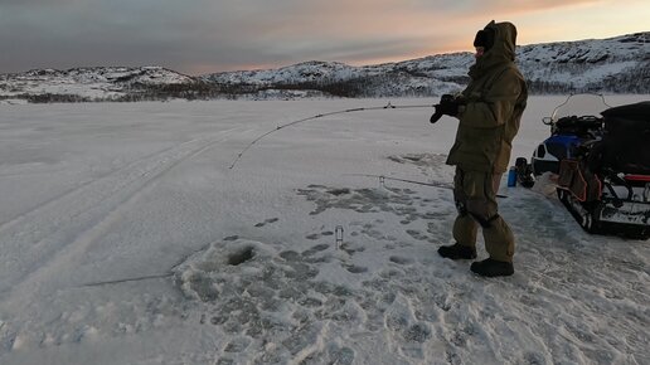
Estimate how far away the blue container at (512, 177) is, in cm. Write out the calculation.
Opposite edges: (513, 166), (511, 187)
Real size ≈ 32.6 cm
Size in the image = √((513 − 511)² + (187 − 166)²) = 21 px
Focal length ≈ 440 px
Distance from the camera = focal length × real size ÷ size in the image = 440 × 32.6 ÷ 21 = 683.0 cm
